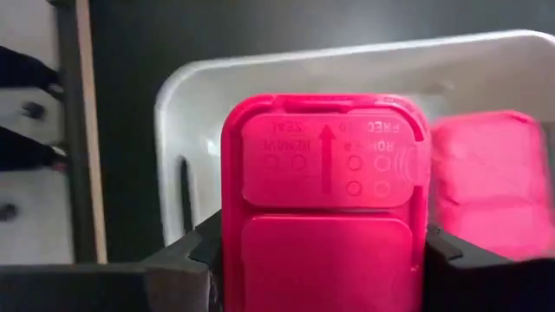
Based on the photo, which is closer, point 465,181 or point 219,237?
point 219,237

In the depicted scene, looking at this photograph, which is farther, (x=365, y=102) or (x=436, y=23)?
(x=436, y=23)

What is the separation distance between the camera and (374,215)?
67mm

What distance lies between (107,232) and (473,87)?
279 millimetres

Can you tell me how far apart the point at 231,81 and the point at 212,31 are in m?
0.080

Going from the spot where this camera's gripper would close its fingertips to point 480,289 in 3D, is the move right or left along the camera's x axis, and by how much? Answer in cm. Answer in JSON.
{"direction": "right", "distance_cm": 2.5}

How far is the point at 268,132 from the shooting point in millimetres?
68

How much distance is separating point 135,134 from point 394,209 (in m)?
0.204

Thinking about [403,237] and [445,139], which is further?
[445,139]

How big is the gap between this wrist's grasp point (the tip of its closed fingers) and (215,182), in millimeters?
98

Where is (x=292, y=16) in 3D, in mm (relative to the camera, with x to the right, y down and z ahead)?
(6, -107, 213)

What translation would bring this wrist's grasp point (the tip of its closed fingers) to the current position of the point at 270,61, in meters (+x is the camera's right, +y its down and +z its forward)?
(-0.018, -0.069, 0.040)

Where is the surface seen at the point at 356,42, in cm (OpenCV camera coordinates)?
(5.5, -8.7, 21.2)

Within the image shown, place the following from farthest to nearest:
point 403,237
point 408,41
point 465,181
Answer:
point 408,41 > point 465,181 > point 403,237

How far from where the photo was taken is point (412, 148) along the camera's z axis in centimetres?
6.6

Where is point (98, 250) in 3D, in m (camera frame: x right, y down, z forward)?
(-0.141, 0.070, 0.211)

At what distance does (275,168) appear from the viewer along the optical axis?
67 millimetres

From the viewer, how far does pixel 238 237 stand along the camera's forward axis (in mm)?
70

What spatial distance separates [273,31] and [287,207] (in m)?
0.181

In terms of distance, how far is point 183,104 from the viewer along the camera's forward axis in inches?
5.61

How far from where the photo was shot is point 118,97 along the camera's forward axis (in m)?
0.214

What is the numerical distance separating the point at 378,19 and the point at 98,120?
0.227 meters

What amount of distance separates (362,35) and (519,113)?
0.402ft

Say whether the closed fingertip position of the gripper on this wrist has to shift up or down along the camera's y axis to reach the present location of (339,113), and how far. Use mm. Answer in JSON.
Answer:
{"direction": "up", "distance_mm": 29}

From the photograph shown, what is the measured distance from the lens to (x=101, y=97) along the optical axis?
214 millimetres

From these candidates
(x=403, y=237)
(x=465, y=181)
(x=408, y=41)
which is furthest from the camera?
(x=408, y=41)

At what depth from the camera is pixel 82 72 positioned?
0.701 feet
